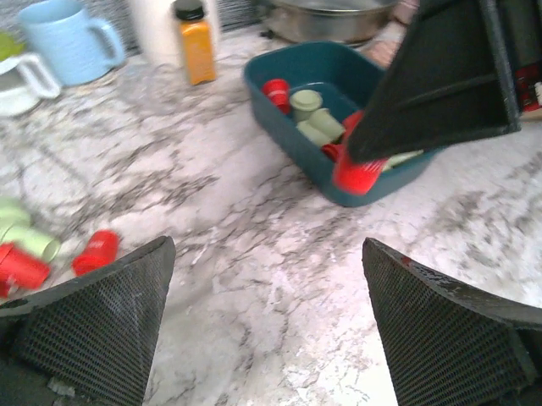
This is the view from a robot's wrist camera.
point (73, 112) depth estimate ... 453 mm
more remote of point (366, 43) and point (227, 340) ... point (366, 43)
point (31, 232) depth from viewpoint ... 304 mm
